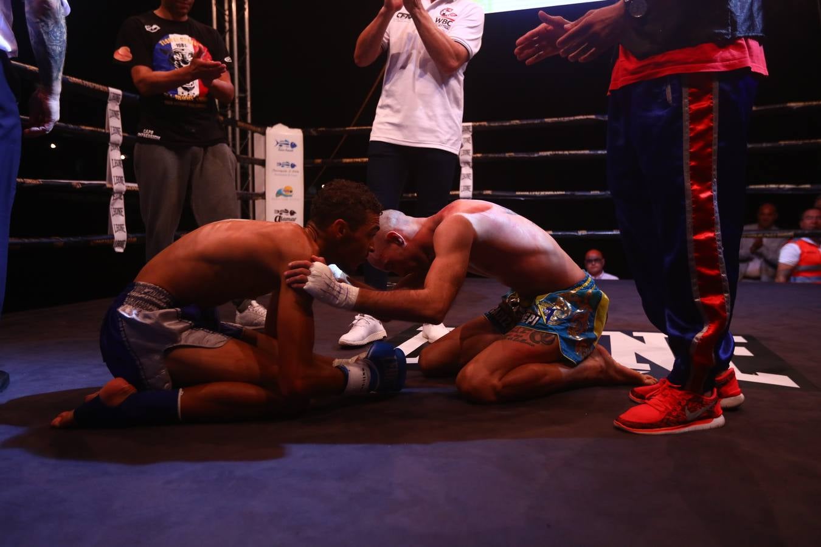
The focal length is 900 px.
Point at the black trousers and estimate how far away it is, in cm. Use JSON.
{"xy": [414, 171], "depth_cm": 364.6}
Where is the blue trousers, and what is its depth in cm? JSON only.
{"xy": [684, 208], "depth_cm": 226.4}
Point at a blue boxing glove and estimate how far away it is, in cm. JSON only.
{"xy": [375, 370], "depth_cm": 259.2}
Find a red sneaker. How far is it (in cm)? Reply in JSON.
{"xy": [722, 386], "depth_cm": 241.4}
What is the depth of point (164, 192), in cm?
357.0
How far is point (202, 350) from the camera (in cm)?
243.1
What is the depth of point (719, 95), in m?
2.233
